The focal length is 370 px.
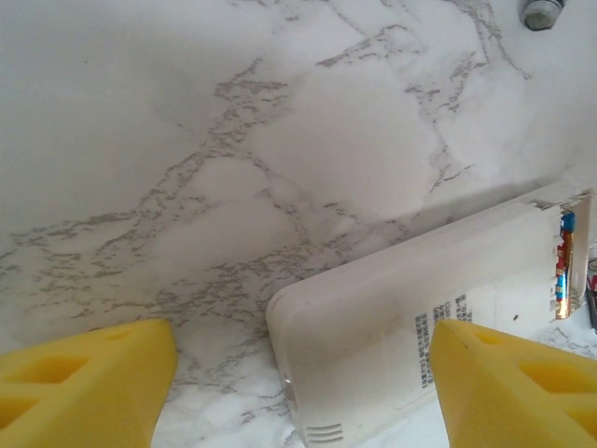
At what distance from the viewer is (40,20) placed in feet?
0.224

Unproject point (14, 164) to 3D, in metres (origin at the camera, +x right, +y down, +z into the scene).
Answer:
(-0.056, -0.011, 0.071)

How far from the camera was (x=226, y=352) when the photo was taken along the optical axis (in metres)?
0.099

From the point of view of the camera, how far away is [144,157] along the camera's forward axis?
0.080 metres

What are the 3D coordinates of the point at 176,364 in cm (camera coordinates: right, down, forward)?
(-3.1, 3.7, 9.4)

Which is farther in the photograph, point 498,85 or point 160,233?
point 498,85

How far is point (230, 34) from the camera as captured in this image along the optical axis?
8.2 centimetres

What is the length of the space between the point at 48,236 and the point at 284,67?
6.5cm

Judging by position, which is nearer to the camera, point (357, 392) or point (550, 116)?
point (357, 392)

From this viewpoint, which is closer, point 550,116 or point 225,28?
point 225,28

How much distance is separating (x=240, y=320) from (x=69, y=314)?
40mm

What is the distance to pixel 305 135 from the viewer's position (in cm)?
9.5

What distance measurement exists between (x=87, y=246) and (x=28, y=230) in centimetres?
1.1

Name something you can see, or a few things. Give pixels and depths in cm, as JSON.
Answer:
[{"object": "remote", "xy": [373, 317], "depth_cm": 9.4}]

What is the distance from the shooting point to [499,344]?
0.076 metres

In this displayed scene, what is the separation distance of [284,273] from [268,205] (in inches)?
0.77

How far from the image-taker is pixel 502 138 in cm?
12.4

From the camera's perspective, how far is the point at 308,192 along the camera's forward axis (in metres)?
0.099
